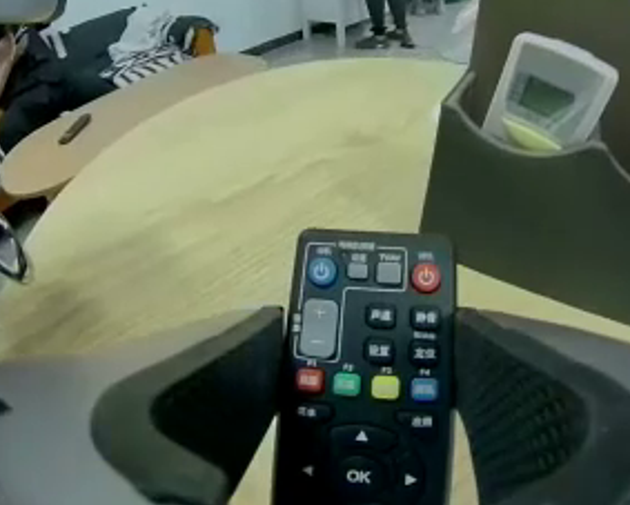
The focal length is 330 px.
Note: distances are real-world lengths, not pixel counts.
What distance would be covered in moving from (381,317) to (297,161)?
0.227 meters

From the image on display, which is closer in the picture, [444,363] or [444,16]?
[444,363]

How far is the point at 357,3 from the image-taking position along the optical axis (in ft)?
7.656

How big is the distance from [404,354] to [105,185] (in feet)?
1.061

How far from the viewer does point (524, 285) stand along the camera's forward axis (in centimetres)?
19.0

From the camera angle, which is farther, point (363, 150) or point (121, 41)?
point (121, 41)

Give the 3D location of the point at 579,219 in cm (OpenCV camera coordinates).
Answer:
(13.3, -0.9, 14.1)

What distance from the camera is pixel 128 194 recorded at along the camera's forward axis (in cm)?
29.6

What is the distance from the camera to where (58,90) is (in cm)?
121.7

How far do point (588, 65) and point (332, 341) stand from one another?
14.8 cm

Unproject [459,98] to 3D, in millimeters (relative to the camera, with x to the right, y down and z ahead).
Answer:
(77, -79, 155)

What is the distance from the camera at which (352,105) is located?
0.346 meters

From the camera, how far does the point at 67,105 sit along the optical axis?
1.263 meters

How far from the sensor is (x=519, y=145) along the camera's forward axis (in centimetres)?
14.7

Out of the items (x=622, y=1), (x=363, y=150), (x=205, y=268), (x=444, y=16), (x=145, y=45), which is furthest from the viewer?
(x=444, y=16)

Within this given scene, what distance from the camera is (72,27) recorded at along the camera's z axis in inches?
57.64

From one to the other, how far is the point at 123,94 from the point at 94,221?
3.814 feet

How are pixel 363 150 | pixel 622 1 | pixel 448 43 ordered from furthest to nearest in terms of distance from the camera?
pixel 448 43 > pixel 363 150 > pixel 622 1

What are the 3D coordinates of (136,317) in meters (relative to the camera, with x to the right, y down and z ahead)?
(-0.115, 0.046, 0.220)

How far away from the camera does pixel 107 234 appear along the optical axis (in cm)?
26.7

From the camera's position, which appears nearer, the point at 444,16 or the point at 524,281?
the point at 524,281

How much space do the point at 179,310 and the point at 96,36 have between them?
2.140 meters

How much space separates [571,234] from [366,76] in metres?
0.334
